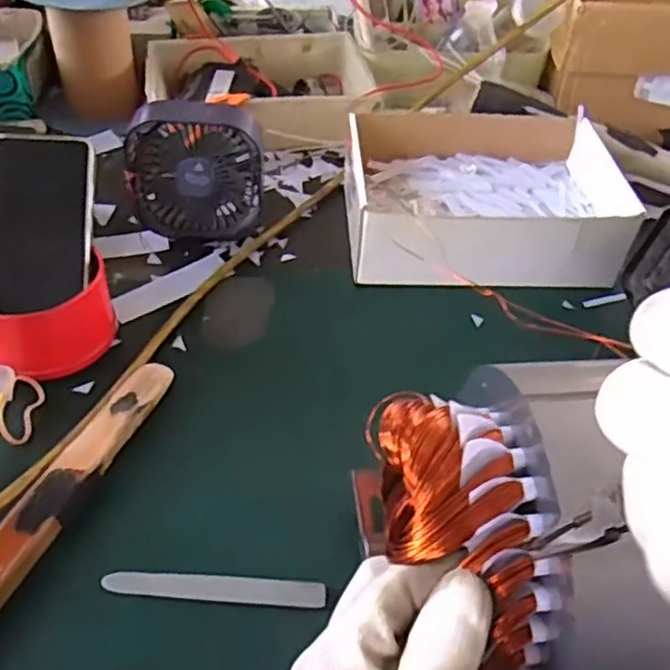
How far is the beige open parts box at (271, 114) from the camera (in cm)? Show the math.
Edge pixels: (145, 95), (376, 84)
True span ≈ 26.3 cm
Span in pixels = √((376 - 145)² + (95 - 84)²) = 231 px
Focal length ≈ 680 px
Distance from the camera = focal length · true span / span in pixels = 680 · 26.3 / 231 = 77.4 cm
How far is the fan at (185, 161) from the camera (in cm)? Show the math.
Edge pixels: (190, 100), (190, 238)
True span ≈ 12.4 cm
Span in pixels = 238 - 100 = 138 px
Distance from the camera = focal length · true span / span in pixels = 680 · 12.4 / 138 = 61.1 cm
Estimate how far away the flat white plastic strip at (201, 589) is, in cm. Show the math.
Edge pixels: (101, 581), (326, 597)
True span ≈ 13.5 cm
Span in pixels = √((326 - 101)² + (597 - 581)²) = 226 px
Distance from the camera = focal length · true span / span in pixels = 680 · 13.5 / 226 = 40.6 cm
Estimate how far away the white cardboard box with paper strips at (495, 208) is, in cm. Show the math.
Edge pixels: (345, 206), (644, 206)
True span ≈ 28.0 cm
Span in pixels = 644 - 345 = 299 px
Distance from the camera = focal length · true span / span in pixels = 680 · 28.0 / 299 = 63.7 cm
